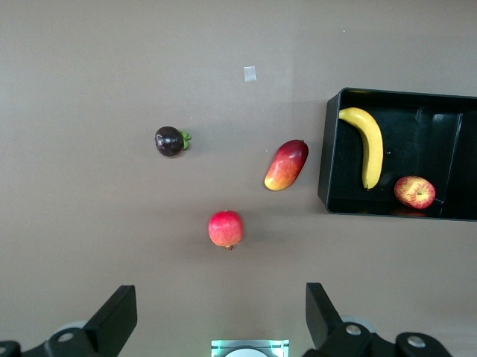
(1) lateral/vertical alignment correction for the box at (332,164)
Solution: Right: 0.183m / up: 0.061m
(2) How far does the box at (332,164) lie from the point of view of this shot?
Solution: About 0.549m
